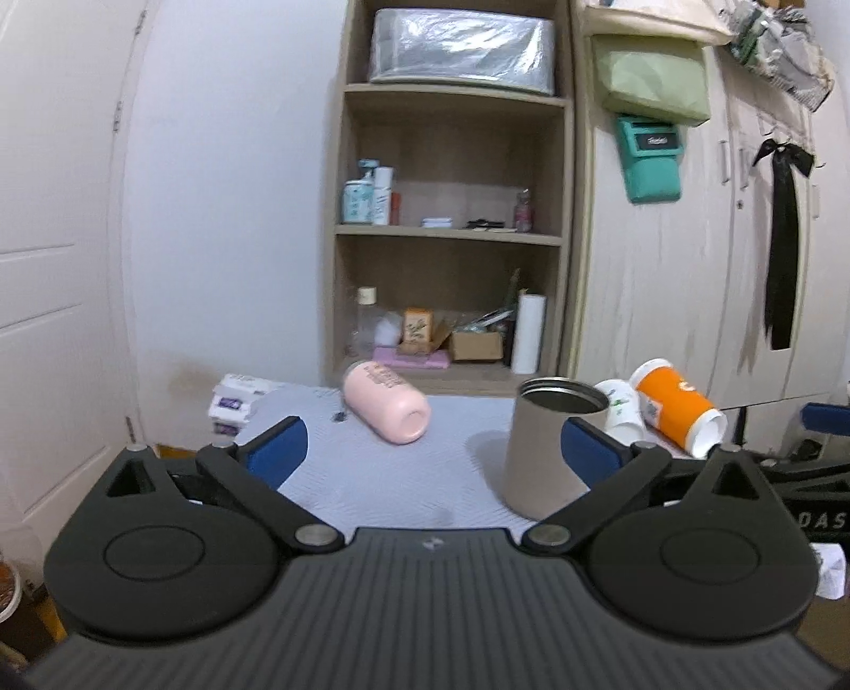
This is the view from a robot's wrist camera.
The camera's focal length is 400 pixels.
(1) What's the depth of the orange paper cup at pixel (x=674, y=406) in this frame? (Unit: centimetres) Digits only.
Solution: 40.0
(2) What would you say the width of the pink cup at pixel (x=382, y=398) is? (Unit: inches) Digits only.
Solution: 2.4
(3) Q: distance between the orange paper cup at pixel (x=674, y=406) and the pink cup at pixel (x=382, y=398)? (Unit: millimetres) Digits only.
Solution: 339
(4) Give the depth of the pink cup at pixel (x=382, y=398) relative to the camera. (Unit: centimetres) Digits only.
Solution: 39.4
